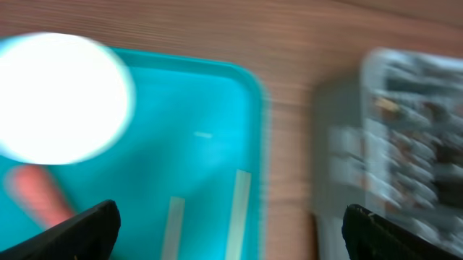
**The white bowl near (61, 97) sits toward which compass direction, west or east, if this photo was taken with the camera level and looking north?**
west

**If someone blew on the carrot near (37, 198) from the side facing away from the middle of the photo, which way would it drift in the image, left or right?**
right

